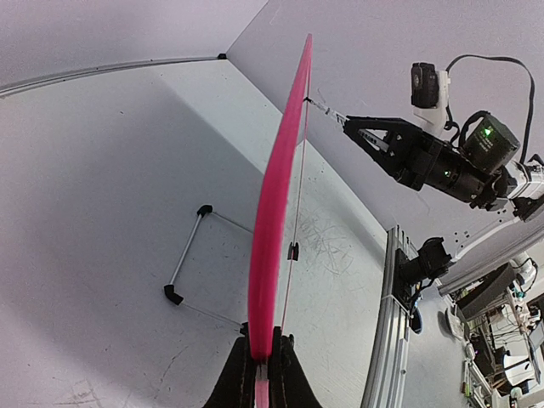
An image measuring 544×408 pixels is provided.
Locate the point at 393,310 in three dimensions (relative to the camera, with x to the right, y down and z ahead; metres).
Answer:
(0.285, 0.248, 0.567)

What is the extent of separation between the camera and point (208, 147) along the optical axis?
49.9 cm

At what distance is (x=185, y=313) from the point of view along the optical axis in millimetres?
304

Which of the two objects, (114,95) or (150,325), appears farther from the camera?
(114,95)

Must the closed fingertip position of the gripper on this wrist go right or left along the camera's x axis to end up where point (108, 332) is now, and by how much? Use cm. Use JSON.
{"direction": "left", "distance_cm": 15.4}

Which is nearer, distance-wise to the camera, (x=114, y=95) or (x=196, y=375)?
(x=196, y=375)

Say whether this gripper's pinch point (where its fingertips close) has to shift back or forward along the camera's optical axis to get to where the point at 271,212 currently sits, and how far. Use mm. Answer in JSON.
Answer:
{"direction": "back", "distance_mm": 26}

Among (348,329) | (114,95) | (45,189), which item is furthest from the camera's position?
(348,329)

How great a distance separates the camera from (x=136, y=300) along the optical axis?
0.901ft

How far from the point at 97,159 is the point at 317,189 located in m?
0.481

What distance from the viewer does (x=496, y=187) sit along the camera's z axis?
301 millimetres

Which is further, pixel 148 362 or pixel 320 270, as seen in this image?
pixel 320 270

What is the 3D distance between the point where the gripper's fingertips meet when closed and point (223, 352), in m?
0.250

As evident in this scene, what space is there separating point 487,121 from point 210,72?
0.609 metres

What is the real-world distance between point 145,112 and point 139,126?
1.55 inches

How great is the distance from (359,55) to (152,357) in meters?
0.778

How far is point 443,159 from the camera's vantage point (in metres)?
0.304

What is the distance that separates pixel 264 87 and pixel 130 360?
0.771m

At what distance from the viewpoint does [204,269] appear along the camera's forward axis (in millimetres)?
356

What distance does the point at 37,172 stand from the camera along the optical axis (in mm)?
267

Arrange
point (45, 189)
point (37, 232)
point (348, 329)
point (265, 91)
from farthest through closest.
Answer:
1. point (265, 91)
2. point (348, 329)
3. point (45, 189)
4. point (37, 232)

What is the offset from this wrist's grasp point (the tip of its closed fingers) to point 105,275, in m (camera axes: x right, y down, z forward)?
(-0.168, 0.029, 0.173)

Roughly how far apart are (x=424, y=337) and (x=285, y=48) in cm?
87.5

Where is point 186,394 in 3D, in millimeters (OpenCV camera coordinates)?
(-81, 203, 245)

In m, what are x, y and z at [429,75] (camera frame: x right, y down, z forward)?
(0.187, -0.140, 0.271)

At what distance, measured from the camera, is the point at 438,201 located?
2.443 feet

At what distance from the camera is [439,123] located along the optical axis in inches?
11.35
